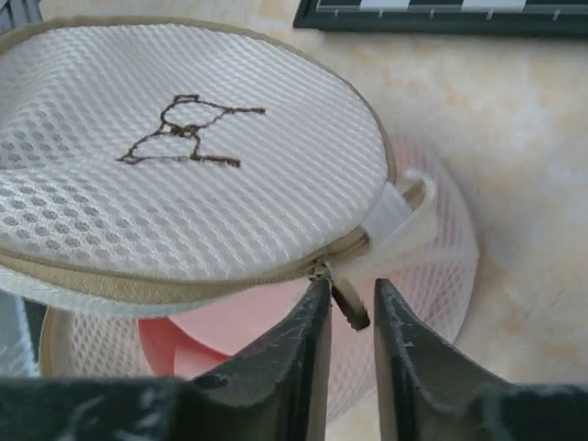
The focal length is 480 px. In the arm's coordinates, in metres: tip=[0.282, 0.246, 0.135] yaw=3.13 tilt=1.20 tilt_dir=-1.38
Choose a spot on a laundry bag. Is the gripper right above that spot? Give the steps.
Laundry bag: pixel (199, 177)
Spot straight below the gripper: (451, 317)
Gap right in the picture ≈ -0.038 m
Gap up in the picture ≈ 0.035 m
Picture right, in the arm's axes = (cos(yaw), sin(yaw)) = (cos(3.13), sin(3.13)) = (-1.000, 0.012)
Picture up, in the arm's axes = (-sin(yaw), cos(yaw)) = (-0.012, -1.000)
Move = gap right * picture right + gap up * picture up = -0.038 * (-1.000, 0.012) + 0.035 * (-0.012, -1.000) = (0.038, -0.035) m
Target = tip + move = (0.282, 0.246) + (0.038, -0.035) = (0.320, 0.211) m
Length of the move = sqrt(0.038^2 + (-0.035)^2) = 0.052 m
Lined up (within 0.02 m)? 0.052 >= 0.02, so no
